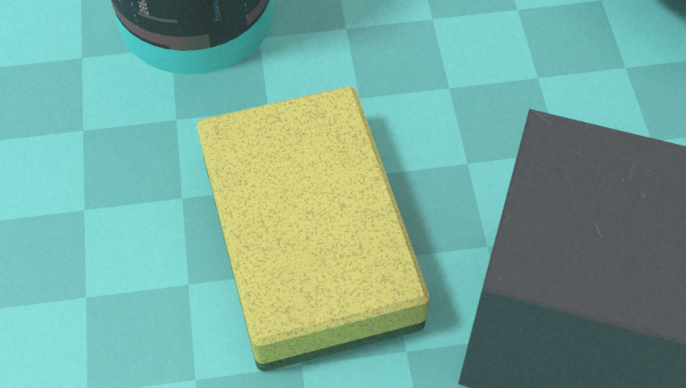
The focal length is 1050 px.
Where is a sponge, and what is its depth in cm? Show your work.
Location: (311, 228)
Opposite edges: (284, 100), (347, 349)
Size in the image = √((347 - 284)² + (349 - 100)²) = 257 px
Real size ≈ 9.4 cm
Distance = focal length × real size / size in the image = 1050 × 9.4 / 257 = 38.4 cm
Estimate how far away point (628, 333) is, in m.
0.29
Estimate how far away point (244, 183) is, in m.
0.37
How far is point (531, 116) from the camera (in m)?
0.32
